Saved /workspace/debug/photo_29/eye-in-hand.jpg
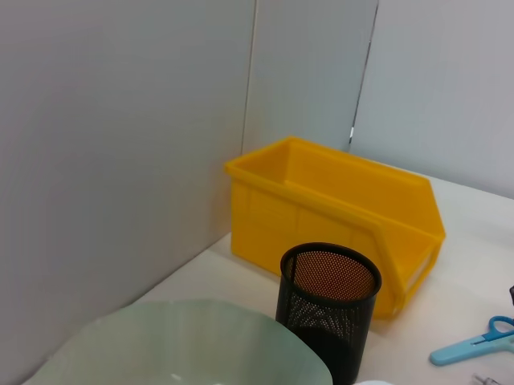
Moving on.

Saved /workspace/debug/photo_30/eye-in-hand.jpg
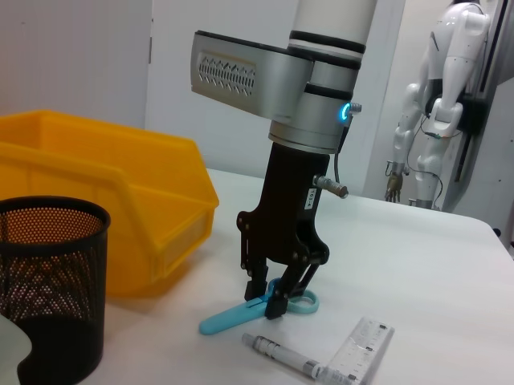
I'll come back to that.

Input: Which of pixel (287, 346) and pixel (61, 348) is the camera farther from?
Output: Pixel (287, 346)
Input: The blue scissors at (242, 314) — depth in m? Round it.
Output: 0.41 m
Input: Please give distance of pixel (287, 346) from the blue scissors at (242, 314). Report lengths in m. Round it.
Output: 0.05 m
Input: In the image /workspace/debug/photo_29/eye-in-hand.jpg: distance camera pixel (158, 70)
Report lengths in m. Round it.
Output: 0.43 m
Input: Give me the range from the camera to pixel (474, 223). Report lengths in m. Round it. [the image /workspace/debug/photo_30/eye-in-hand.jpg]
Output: 0.75 m
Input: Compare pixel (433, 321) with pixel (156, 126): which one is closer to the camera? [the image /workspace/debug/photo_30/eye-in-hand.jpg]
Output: Pixel (433, 321)
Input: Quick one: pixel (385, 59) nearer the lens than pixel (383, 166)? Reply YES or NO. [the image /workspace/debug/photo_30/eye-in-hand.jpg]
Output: YES
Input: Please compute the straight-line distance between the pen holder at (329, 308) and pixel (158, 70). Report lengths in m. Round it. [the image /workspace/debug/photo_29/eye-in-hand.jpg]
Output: 0.25 m
